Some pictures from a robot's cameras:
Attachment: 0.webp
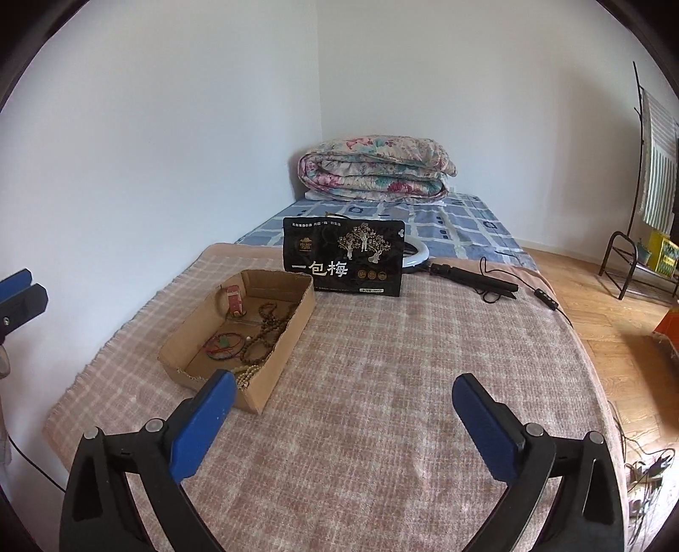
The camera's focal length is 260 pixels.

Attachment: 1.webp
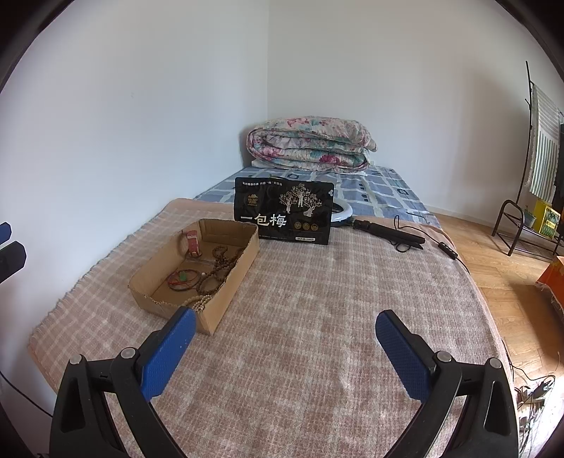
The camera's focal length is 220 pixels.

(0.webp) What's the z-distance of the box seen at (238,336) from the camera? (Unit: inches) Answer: I'd estimate 16.6 inches.
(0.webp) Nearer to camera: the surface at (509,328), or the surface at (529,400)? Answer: Going with the surface at (529,400).
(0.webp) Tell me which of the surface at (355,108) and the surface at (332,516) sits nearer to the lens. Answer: The nearer one is the surface at (332,516).
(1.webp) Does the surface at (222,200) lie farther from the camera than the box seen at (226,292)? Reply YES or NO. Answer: YES
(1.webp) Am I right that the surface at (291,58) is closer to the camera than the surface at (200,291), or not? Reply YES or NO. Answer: NO
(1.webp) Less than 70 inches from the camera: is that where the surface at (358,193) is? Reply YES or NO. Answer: YES
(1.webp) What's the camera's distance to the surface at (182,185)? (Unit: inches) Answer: Looks like 30.5 inches.
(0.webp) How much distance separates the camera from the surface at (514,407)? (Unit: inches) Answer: Roughly 11.0 inches from the viewpoint.
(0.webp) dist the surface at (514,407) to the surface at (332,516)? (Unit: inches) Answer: roughly 10.6 inches
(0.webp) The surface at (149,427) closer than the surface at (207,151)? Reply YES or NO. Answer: YES
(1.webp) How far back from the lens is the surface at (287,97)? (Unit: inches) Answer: It's about 54.9 inches away.
